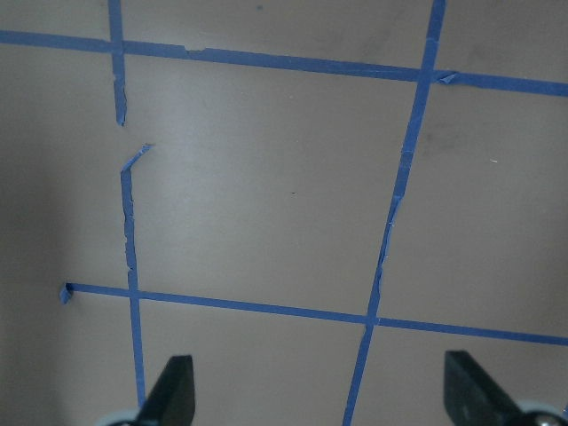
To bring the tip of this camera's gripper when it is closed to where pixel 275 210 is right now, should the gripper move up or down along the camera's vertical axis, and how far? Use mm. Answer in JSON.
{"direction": "up", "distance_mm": 61}

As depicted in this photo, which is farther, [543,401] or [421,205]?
[543,401]

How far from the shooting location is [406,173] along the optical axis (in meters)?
0.354

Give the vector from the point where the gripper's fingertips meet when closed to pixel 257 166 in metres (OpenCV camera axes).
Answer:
(-0.036, -0.100, 0.199)

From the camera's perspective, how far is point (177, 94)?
33.8 centimetres

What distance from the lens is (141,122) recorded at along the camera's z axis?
1.146 ft

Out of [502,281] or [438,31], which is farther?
[502,281]

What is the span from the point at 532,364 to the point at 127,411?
0.463m

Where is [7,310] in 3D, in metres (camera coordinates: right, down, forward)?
(-0.301, 0.104, 0.444)

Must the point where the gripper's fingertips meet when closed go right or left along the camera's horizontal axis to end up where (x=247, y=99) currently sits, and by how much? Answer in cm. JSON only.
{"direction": "left", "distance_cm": 4.3}

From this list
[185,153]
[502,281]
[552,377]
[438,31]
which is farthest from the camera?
[552,377]

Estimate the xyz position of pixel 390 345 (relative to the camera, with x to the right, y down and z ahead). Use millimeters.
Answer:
(111, 138, 432)

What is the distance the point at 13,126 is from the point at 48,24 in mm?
96

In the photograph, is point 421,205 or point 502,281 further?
point 502,281

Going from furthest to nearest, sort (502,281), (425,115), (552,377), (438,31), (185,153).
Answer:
(552,377) → (502,281) → (185,153) → (425,115) → (438,31)

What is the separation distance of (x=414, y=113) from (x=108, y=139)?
0.259 metres

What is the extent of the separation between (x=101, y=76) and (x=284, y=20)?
0.508 feet

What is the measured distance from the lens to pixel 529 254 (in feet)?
1.243

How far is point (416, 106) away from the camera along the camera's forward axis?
1.083 feet

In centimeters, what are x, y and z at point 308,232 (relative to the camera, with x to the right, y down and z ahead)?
(2.1, 1.7, 38.3)

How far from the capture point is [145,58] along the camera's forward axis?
12.87 inches

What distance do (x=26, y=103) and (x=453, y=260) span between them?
15.91 inches

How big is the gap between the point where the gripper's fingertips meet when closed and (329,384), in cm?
33.0

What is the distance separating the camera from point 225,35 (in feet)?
1.040

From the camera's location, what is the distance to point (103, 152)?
36.2cm

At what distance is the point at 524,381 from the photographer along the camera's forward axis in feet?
1.447

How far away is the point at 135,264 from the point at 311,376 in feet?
0.740
